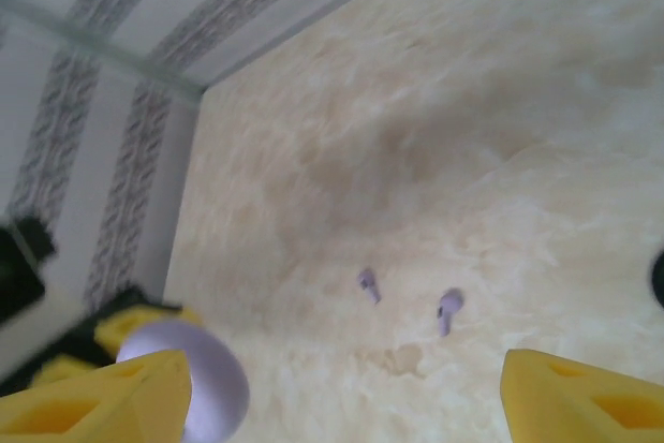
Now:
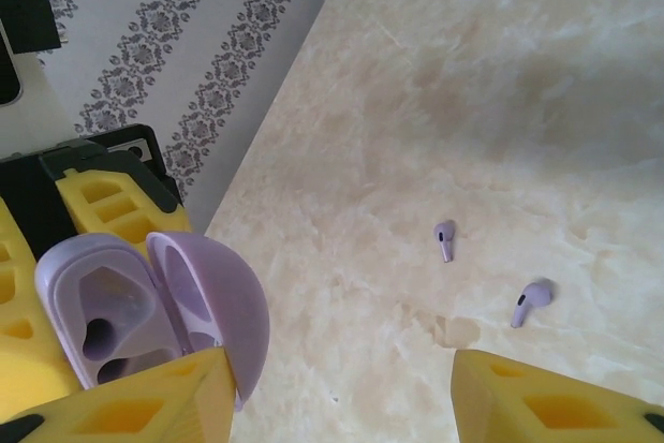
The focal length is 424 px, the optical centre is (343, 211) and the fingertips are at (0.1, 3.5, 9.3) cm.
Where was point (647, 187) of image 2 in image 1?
[493, 194]
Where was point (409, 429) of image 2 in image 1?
out of view
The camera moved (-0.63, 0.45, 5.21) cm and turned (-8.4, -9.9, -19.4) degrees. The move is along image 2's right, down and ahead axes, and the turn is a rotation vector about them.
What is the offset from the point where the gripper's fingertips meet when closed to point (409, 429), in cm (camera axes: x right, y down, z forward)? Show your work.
Match in image 1: out of view, so can't triangulate
Depth ~ 30.4 cm
Right of the camera ~ 4.8 cm
Down from the camera ~ 15.8 cm
Offset = (right, down, depth) - fingertips = (4.8, 15.8, 30.4) - (0.1, 3.5, 9.3) = (4.7, 12.3, 21.1) cm
If I closed now, would that point be between the fingertips? no
